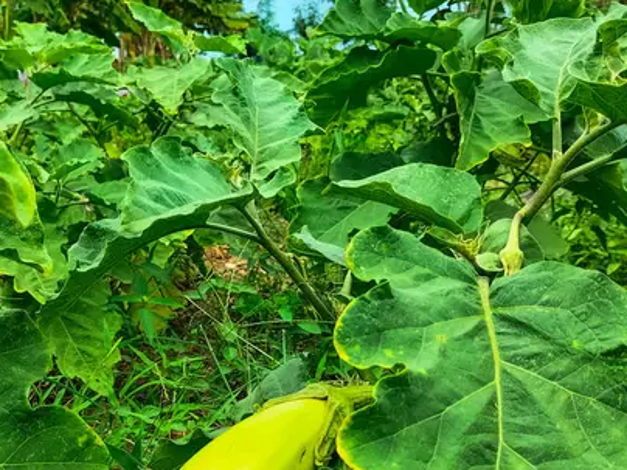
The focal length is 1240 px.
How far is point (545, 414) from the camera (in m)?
0.743
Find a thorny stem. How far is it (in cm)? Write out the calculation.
Position in the image: (550, 188)
Edges: (502, 261), (612, 121)
Apparent span = sqrt((612 - 502)**2 + (261 - 121)**2) = 178 px
Actual span ~ 13.4 cm
Distance from the camera = focal length * actual span / apparent span = 1240 * 13.4 / 178 = 93.3 cm
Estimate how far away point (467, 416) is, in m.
0.741
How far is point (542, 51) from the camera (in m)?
0.982
